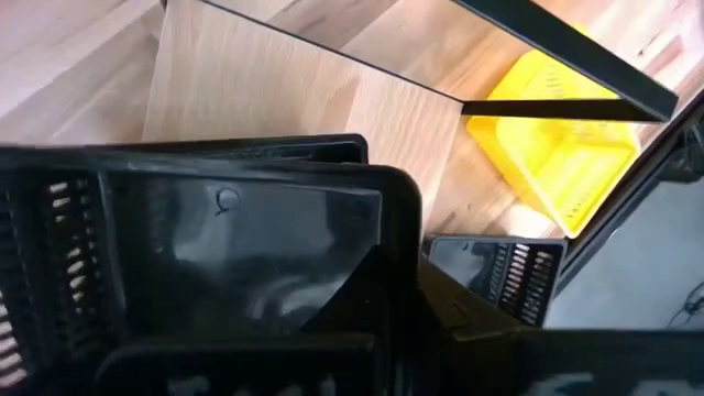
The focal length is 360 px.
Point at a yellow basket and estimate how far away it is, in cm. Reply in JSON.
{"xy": [563, 160], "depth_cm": 39.3}
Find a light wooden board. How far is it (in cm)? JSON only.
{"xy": [248, 83], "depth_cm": 20.7}
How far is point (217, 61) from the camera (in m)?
0.198
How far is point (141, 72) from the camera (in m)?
0.223
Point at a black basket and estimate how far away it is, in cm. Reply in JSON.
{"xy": [504, 267], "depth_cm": 38.5}
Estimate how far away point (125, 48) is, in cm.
21.7
